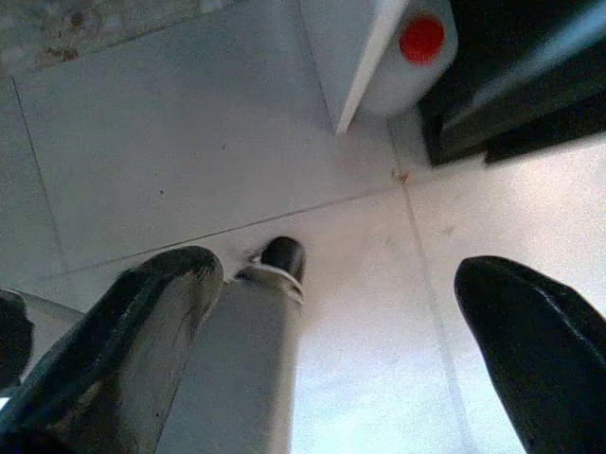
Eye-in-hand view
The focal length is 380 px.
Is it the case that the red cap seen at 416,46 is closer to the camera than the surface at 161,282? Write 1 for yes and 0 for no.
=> 0
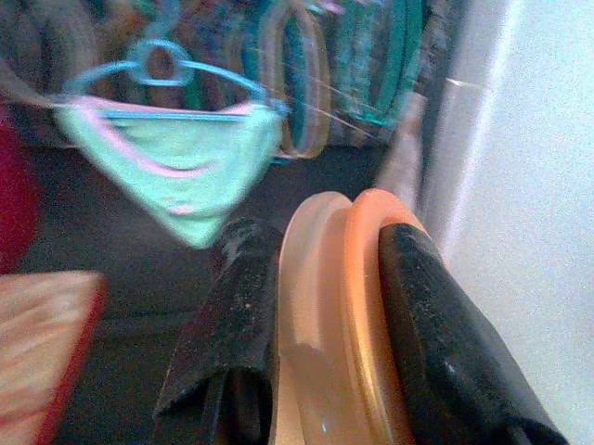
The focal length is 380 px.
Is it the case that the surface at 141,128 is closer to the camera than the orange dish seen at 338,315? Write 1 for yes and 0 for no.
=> 0
